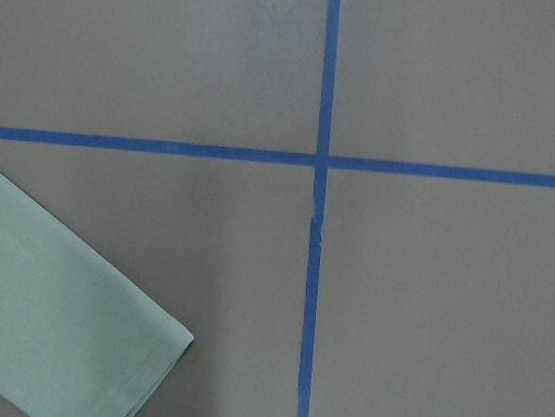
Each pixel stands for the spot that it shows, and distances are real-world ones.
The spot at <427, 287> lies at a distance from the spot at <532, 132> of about 15.4 cm.
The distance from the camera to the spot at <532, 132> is 41.5 cm.
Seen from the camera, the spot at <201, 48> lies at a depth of 41.7 cm.
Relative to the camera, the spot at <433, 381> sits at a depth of 39.0 cm.
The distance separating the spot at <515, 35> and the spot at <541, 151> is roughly 10.0 cm.
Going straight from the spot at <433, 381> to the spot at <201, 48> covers 32.3 cm.
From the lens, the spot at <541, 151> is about 41.3 cm away.
